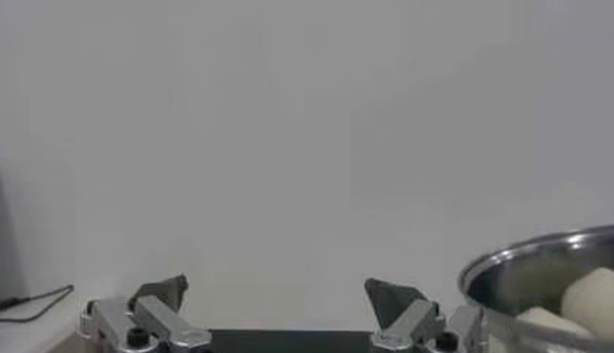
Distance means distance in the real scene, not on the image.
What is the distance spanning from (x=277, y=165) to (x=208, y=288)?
21.5 cm

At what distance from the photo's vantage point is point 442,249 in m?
0.688

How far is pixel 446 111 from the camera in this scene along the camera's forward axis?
0.677 m

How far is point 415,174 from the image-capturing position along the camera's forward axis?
26.94 inches

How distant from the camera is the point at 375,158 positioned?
2.254 ft

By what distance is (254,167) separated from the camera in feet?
2.292

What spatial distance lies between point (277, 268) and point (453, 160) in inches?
11.73

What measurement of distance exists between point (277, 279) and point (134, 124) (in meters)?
0.324

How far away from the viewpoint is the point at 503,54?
669 mm

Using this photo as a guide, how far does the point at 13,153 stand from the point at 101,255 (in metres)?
0.224

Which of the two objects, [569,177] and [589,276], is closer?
[589,276]

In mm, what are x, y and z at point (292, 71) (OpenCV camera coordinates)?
(-23, -154, 689)

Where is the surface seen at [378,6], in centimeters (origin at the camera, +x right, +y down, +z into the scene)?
(10.0, -24.2, 67.7)

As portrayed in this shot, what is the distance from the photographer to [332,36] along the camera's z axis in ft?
2.241

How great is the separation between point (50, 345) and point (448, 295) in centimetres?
52.6

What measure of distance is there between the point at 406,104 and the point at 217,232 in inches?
13.21

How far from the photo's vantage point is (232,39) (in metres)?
0.692

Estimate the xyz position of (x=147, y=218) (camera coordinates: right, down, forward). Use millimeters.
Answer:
(-250, 65, 711)

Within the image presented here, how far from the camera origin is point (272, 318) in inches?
27.79

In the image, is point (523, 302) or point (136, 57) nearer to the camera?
point (523, 302)

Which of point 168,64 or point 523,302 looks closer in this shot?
point 523,302
